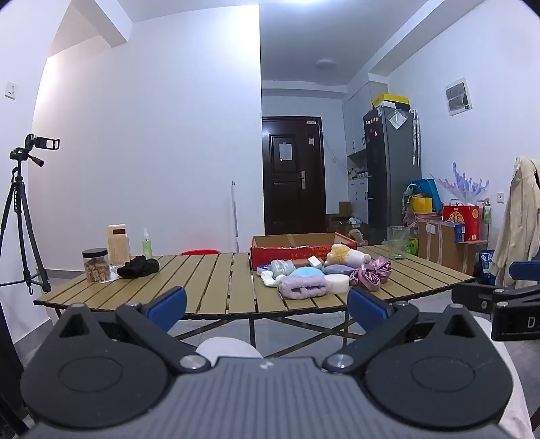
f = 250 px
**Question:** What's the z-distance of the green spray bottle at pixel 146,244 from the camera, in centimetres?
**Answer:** 85.3 cm

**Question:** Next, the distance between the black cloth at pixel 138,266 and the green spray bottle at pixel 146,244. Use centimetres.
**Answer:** 19.0 cm

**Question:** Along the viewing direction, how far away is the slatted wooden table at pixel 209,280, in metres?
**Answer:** 0.678 m

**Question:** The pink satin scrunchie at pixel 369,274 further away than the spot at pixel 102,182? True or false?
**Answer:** false

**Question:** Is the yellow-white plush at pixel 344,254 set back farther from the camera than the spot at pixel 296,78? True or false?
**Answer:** false

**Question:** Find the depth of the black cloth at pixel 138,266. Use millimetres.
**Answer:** 680 mm

